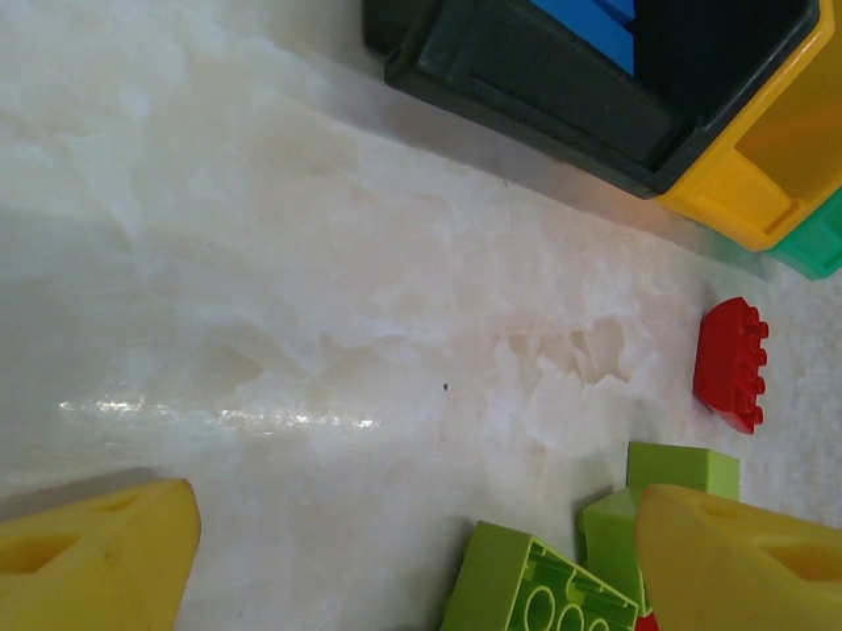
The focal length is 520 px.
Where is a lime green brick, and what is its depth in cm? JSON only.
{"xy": [691, 467], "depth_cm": 19.4}
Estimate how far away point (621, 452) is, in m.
0.21
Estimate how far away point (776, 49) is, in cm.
15.3
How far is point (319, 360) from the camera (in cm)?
12.4
